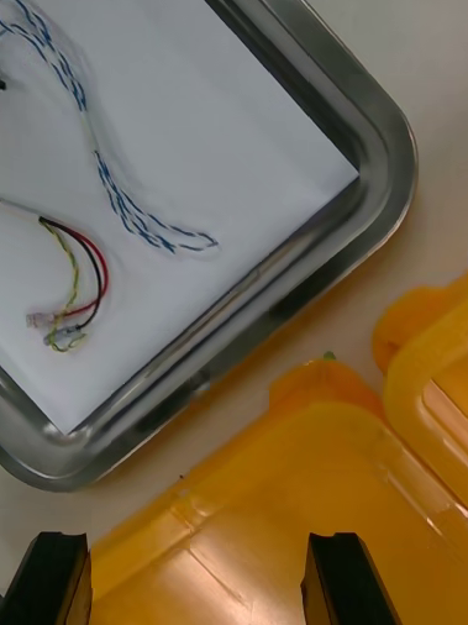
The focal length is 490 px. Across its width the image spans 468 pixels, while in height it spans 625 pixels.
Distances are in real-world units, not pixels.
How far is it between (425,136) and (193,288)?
0.418ft

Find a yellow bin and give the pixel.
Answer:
(284, 534)

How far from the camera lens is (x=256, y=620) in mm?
300

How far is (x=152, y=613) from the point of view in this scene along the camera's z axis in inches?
12.12

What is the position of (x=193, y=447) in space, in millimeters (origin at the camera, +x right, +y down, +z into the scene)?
(-23, 77, 277)

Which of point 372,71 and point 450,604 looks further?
point 450,604

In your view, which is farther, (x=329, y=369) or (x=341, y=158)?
(x=329, y=369)

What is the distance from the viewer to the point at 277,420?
0.660 feet

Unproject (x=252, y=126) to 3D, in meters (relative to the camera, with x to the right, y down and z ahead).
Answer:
(0.008, -0.085, 0.223)

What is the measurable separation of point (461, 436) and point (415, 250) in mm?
87

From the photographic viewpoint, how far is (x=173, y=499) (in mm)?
210

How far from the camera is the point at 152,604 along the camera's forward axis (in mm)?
306

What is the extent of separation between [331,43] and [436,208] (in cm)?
8.9

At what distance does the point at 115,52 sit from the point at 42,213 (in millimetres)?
86

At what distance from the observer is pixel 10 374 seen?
10.73 inches

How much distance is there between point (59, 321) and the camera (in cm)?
26.0

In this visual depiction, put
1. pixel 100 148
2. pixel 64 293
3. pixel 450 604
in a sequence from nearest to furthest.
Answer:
pixel 100 148, pixel 64 293, pixel 450 604

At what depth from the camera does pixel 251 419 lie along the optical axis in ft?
0.878
